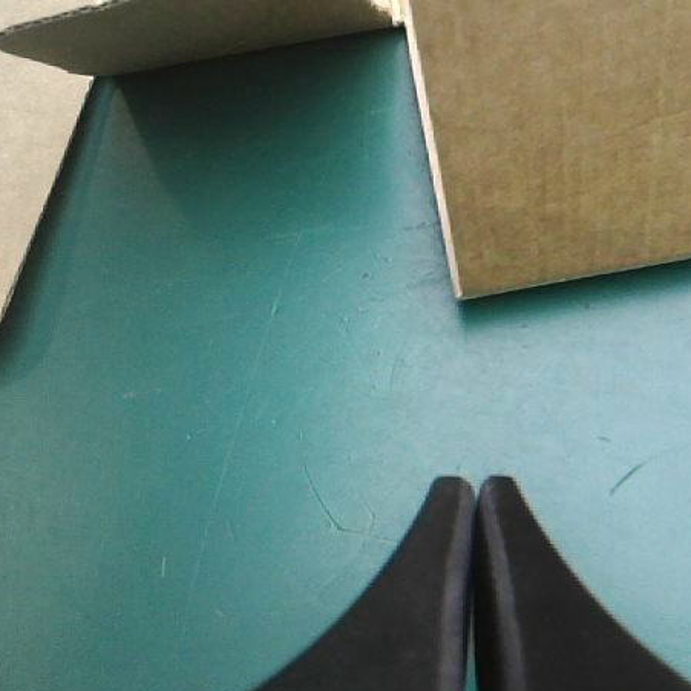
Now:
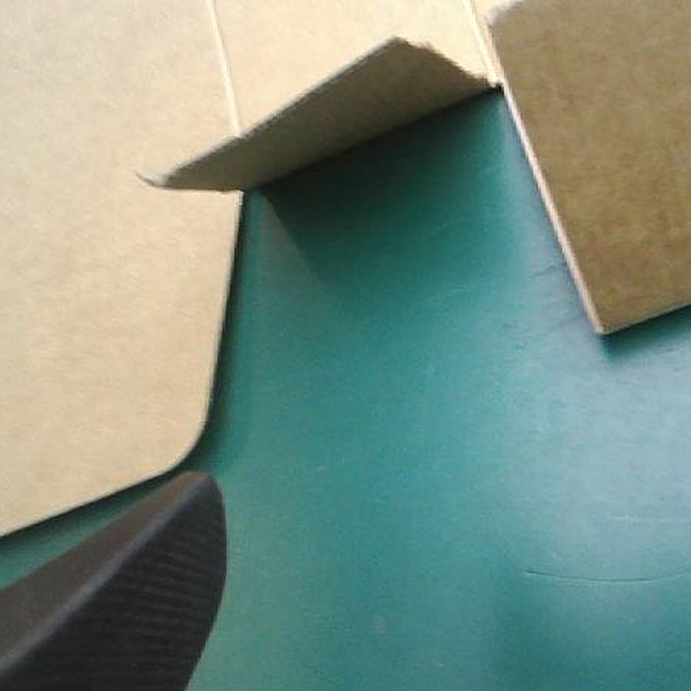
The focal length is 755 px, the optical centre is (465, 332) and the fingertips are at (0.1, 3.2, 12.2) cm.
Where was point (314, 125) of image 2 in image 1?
[188, 16]
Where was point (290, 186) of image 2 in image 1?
[150, 83]
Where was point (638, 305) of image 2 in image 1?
[501, 275]
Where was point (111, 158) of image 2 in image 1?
out of view
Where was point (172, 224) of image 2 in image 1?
[3, 99]
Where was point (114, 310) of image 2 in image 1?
out of view
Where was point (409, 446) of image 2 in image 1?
[234, 385]
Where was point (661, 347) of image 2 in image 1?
[514, 321]
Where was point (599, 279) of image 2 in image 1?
[469, 241]
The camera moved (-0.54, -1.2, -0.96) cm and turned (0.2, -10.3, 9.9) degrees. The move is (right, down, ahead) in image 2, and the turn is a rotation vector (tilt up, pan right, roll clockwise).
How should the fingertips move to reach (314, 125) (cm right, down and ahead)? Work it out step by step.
In image 1: (188, 16)
Lens distortion: small
Corrected for the turn = (188, 16) rotated by (-0.2, 10.3, -9.9) degrees = (287, 74)
Shift in y = 74 - 125 = -51 px
Pixels from centre = 74 - 332 = -258 px
Depth = (focal length * move down - pixels from centre * move ahead) / shift = (755 * (-1.2) - (-258) * (-0.96)) / (-51) = (-906 - 247.68) / (-51) = -1153.68 / (-51) = 22.6 cm
Right of the camera = (x - centre x) * depth / focal length = (314 - 465) * 22.6 / 755 = -4.5 cm
Down from the camera = (y - centre y) * depth / focal length = (125 - 332) * 22.6 / 755 = -6.2 cm
Offset = (right, down, depth) - fingertips = (-4.5, -6.2, 22.6) - (0.1, 3.2, 12.2) = (-4.6, -9.4, 10.4) cm
If I closed now, would that point be between the fingertips? no
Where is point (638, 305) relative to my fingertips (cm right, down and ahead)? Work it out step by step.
In image 1: (501, 275)
Lens distortion: small
Corrected for the turn = (501, 275) rotated by (-0.2, 10.3, -9.9) degrees = (628, 259)
Shift in y = 259 - 305 = -46 px
Pixels from centre = 259 - 332 = -73 px
Depth = (focal length * move down - pixels from centre * move ahead) / shift = (755 * (-1.2) - (-73) * (-0.96)) / (-46) = (-906 - 70.08) / (-46) = -976.08 / (-46) = 21.2 cm
Right of the camera = (x - centre x) * depth / focal length = (638 - 465) * 21.2 / 755 = 4.9 cm
Down from the camera = (y - centre y) * depth / focal length = (305 - 332) * 21.2 / 755 = -0.8 cm
Offset = (right, down, depth) - fingertips = (4.9, -0.8, 21.2) - (0.1, 3.2, 12.2) = (4.8, -4.0, 9.0) cm
If I closed now, would that point be between the fingertips? no
